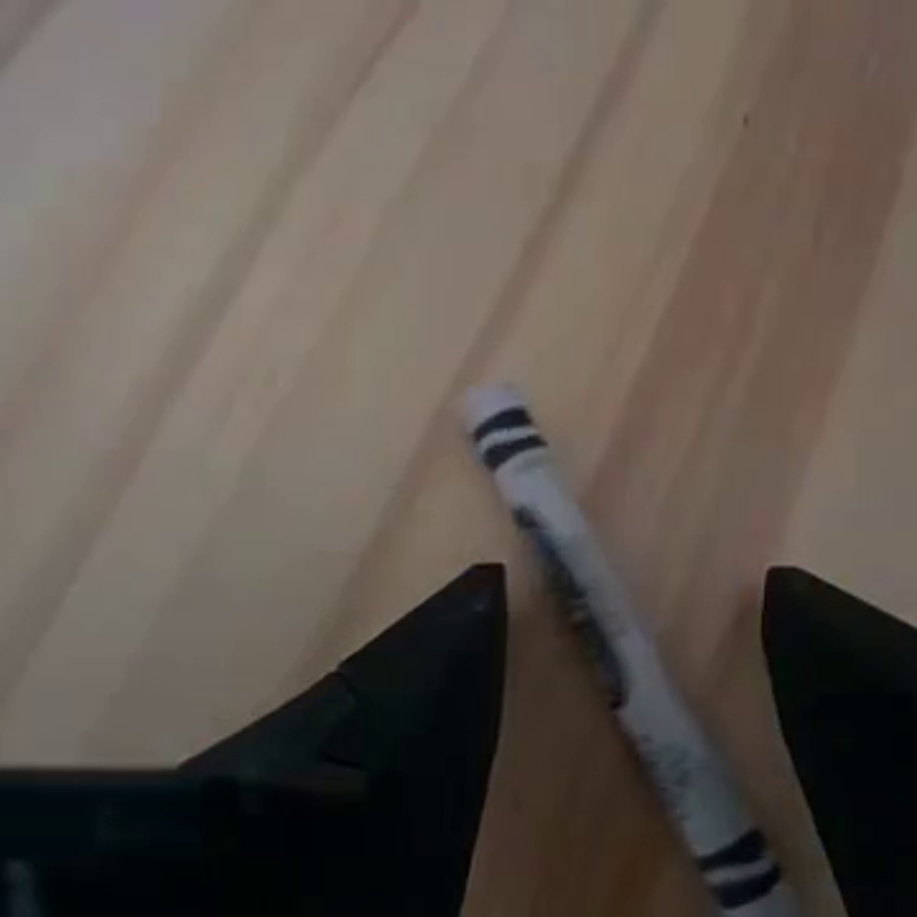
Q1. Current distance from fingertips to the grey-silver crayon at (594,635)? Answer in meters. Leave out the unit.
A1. 0.008

